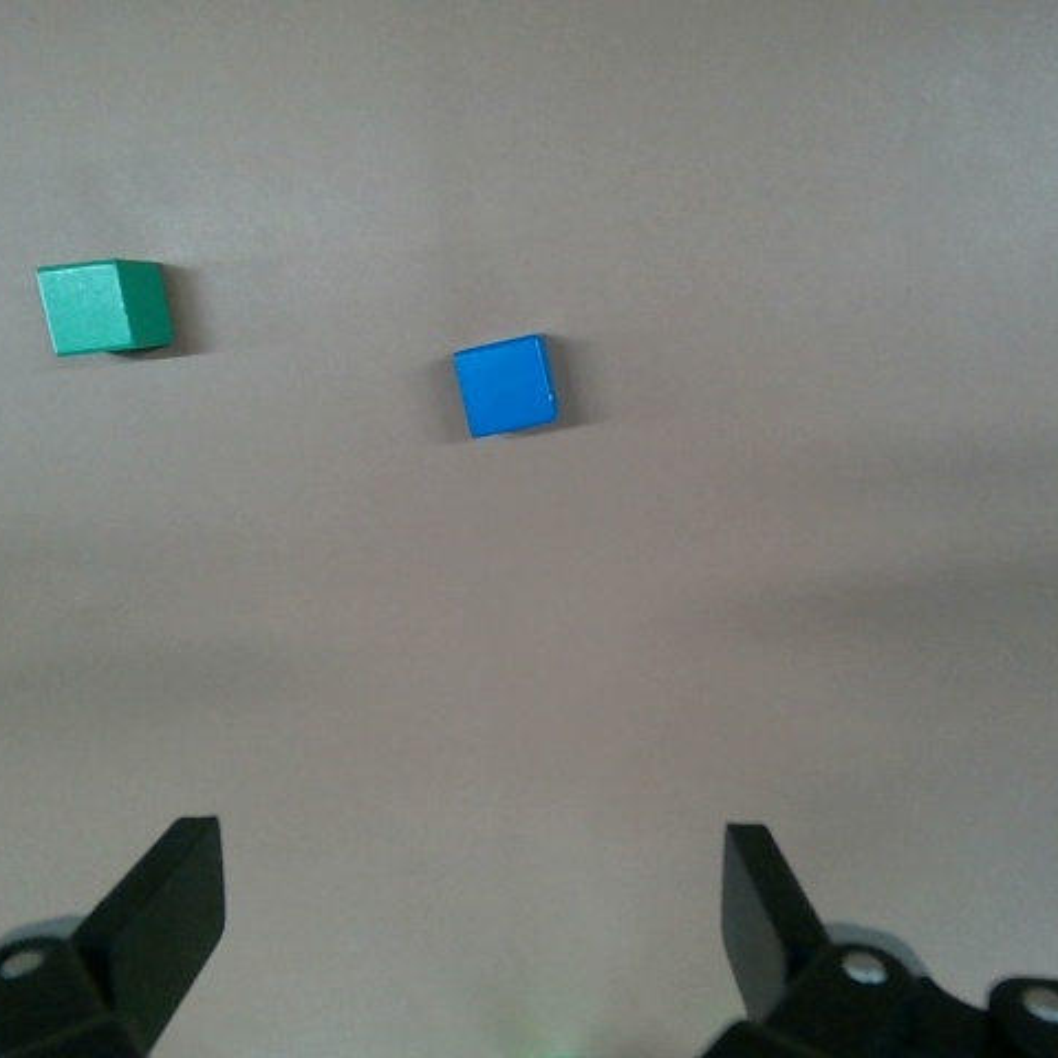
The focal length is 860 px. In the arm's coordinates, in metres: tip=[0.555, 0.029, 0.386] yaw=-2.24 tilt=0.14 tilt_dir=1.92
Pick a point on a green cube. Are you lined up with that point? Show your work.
Green cube: pixel (104, 307)
Spot straight below the gripper: (560, 484)
Gap right in the picture ≈ -0.256 m
Gap up in the picture ≈ 0.112 m
Picture right, in the arm's axes = (cos(yaw), sin(yaw)) = (cos(-2.24), sin(-2.24)) = (-0.620, -0.784)
Picture up, in the arm's axes = (-sin(yaw), cos(yaw)) = (0.784, -0.620)
Move = gap right × picture right + gap up × picture up = -0.256 × (-0.620, -0.784) + 0.112 × (0.784, -0.620) = (0.247, 0.131) m
Goal = tip + move = (0.555, 0.029) + (0.247, 0.131) = (0.802, 0.160) m
Distance to move = √(0.247² + 0.131²) = 0.280 m
Lined up (within 0.02 m)? 0.280 ≥ 0.02, so no
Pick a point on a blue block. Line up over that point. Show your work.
Blue block: pixel (505, 375)
Spot straight below the gripper: (560, 484)
Gap right in the picture ≈ -0.029 m
Gap up in the picture ≈ 0.072 m
Picture right, in the arm's axes = (cos(yaw), sin(yaw)) = (cos(-2.24), sin(-2.24)) = (-0.620, -0.784)
Picture up, in the arm's axes = (-sin(yaw), cos(yaw)) = (0.784, -0.620)
Move = gap right × picture right + gap up × picture up = -0.029 × (-0.620, -0.784) + 0.072 × (0.784, -0.620) = (0.074, -0.022) m
Goal = tip + move = (0.555, 0.029) + (0.074, -0.022) = (0.629, 0.007) m
Distance to move = √(0.074² + (-0.022)²) = 0.077 m
Lined up before the move (within 0.02 m)? 0.077 ≥ 0.02, so no
